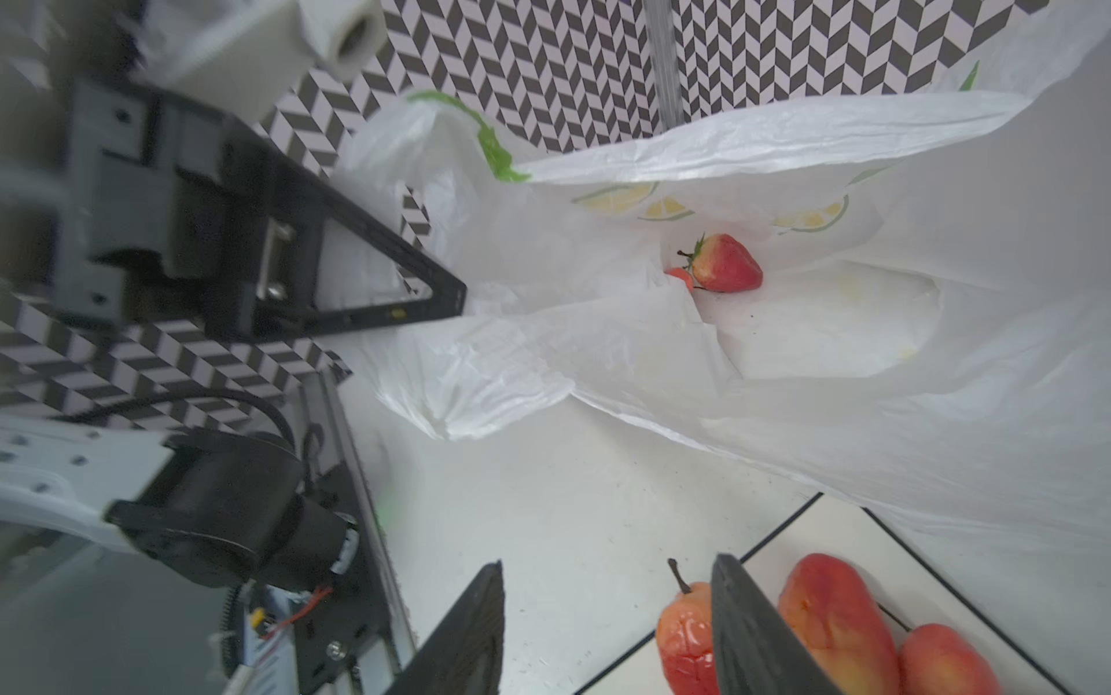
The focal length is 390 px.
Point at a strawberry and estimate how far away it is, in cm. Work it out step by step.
Location: (723, 266)
Opposite edges: (703, 236), (738, 291)
Size in pixels = sqrt((738 - 703)**2 + (291 - 236)**2) = 65 px
Real size ~ 6.2 cm
Depth = focal length * real size / size in pixels = 390 * 6.2 / 65 = 37.2 cm
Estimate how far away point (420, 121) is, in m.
0.160
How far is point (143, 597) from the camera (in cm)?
37.7
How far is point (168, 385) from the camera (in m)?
0.451
